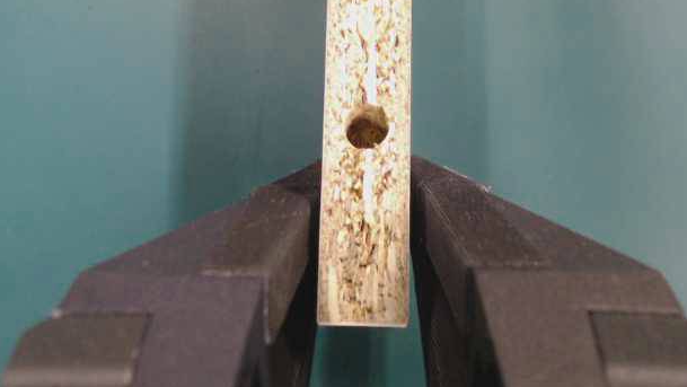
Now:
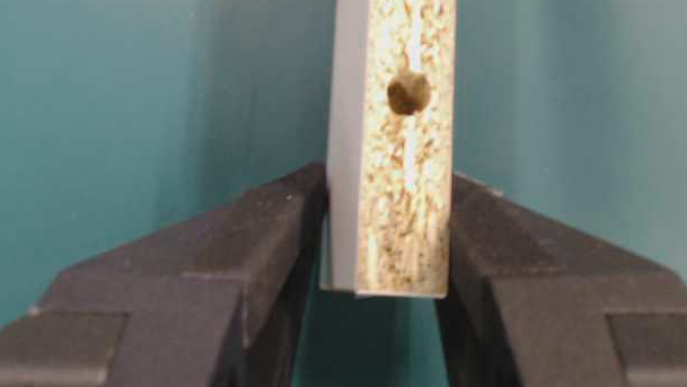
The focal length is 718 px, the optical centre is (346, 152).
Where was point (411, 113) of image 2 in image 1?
[370, 145]
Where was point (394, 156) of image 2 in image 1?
[353, 189]
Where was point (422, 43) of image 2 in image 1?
[378, 76]
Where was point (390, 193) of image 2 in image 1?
[350, 225]
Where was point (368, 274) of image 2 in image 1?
[329, 306]
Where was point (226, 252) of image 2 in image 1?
on the gripper
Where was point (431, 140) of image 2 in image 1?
[389, 171]
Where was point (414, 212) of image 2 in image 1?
[374, 243]
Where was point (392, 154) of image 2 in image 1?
[350, 187]
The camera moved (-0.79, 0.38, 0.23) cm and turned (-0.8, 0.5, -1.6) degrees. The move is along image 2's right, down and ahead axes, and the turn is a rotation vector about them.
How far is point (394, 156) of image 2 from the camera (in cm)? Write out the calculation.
In image 1: (353, 189)
Lens distortion: small
With the camera's turn undone = (353, 189) rotated by (0.8, -0.5, 1.6) degrees = (346, 179)
Disparity in x = 346 − 394 = -48 px
Pixels from centre = 346 − 346 = 0 px
Depth = (focal length × move right − pixels from centre × move ahead) / disparity = (718 × (-0.79) − 0 × 0.23) / (-48) = (-567.22 − 0) / (-48) = -567.22 / (-48) = 11.8 cm
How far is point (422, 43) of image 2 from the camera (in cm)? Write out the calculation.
In image 1: (378, 76)
Lens distortion: small
With the camera's turn undone = (378, 76) rotated by (0.8, -0.5, 1.6) degrees = (374, 67)
Disparity in x = 374 − 422 = -48 px
Pixels from centre = 374 − 346 = 28 px
Depth = (focal length × move right − pixels from centre × move ahead) / disparity = (718 × (-0.79) − 28 × 0.23) / (-48) = (-567.22 − 6.44) / (-48) = -573.66 / (-48) = 12.0 cm
